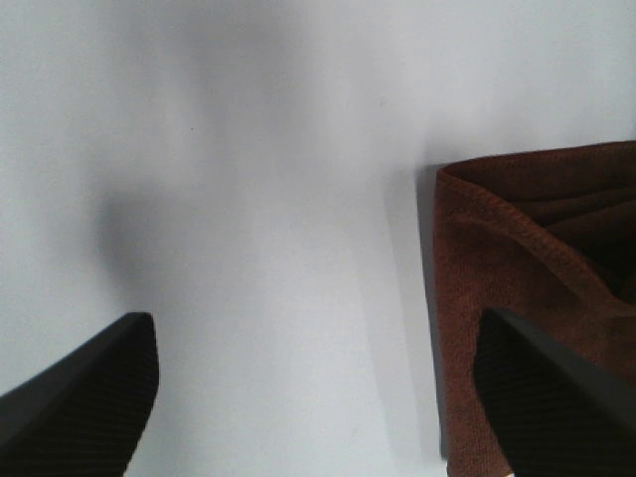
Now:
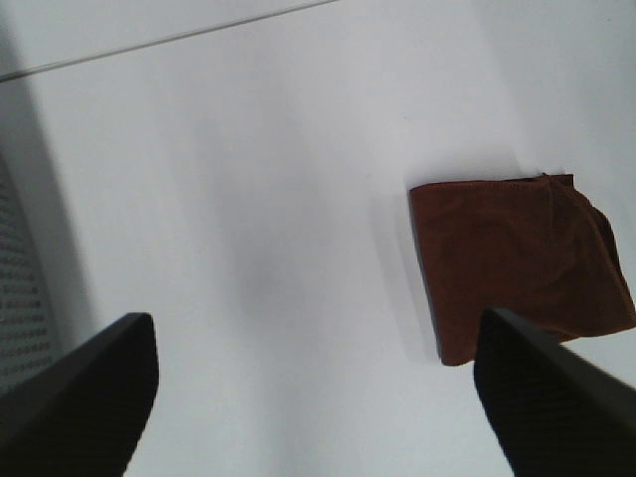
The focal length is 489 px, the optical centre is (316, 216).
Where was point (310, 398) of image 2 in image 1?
out of view
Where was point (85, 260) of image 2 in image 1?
out of view
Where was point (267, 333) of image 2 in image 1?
hidden
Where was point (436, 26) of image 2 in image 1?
out of view
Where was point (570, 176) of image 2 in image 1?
out of view
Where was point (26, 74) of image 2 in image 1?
out of view
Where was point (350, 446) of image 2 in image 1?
out of view
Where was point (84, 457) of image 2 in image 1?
on the gripper
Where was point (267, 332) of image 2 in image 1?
hidden
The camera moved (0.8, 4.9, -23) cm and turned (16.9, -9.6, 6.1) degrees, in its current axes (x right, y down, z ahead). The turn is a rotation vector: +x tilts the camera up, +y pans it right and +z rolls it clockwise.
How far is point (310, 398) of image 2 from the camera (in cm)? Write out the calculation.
Same point in image 1: out of view, so can't triangulate
Estimated depth ≈ 41.0 cm
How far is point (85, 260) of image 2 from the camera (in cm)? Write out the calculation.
Same point in image 1: out of view, so can't triangulate
Estimated depth ≈ 41.1 cm
